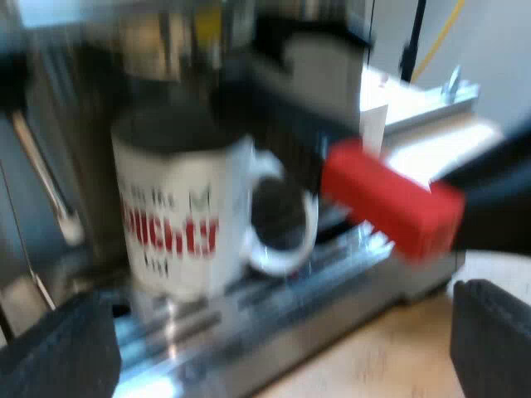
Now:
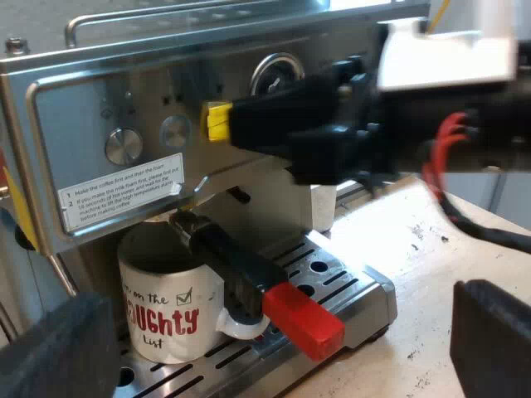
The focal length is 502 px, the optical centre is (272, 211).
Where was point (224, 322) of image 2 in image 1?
[250, 245]
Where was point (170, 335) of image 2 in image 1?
[179, 254]
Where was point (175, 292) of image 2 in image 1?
[188, 187]
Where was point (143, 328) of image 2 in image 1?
[144, 242]
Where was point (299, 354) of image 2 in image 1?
[344, 299]
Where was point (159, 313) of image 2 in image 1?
[166, 219]
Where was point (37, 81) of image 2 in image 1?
out of view
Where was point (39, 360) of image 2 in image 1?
on the gripper
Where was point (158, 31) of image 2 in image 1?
out of view
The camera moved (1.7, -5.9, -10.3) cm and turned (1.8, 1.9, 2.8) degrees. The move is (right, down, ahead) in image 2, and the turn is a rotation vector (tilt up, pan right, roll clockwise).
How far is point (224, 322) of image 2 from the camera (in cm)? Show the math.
Match in image 1: (250, 245)
Lens distortion: small
Without the rotation = (250, 245) rotated by (-1.8, -1.9, -2.8) degrees = (235, 262)
Disparity in y = 262 − 322 = -60 px
Pixels from centre = 262 − 211 = 51 px
Depth = (focal length × move down − pixels from centre × move ahead) / disparity = (502 × (-5.9) − 51 × (-10.3)) / (-60) = (-2961.8 − (-525.3)) / (-60) = -2436.5 / (-60) = 40.6 cm
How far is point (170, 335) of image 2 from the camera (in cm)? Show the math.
Match in image 1: (179, 254)
Lens distortion: small
Without the rotation = (179, 254) rotated by (-1.8, -1.9, -2.8) degrees = (164, 275)
Disparity in y = 275 − 335 = -60 px
Pixels from centre = 275 − 211 = 64 px
Depth = (focal length × move down − pixels from centre × move ahead) / disparity = (502 × (-5.9) − 64 × (-10.3)) / (-60) = (-2961.8 − (-659.2)) / (-60) = -2302.6 / (-60) = 38.4 cm
